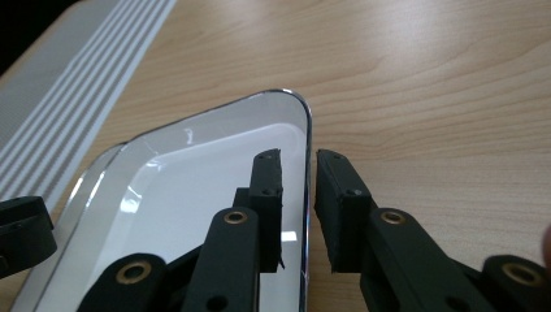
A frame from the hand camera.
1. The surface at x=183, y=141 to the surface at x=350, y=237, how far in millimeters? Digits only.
156
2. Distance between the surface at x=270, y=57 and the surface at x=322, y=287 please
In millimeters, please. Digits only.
183
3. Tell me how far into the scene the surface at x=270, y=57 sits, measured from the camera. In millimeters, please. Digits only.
239
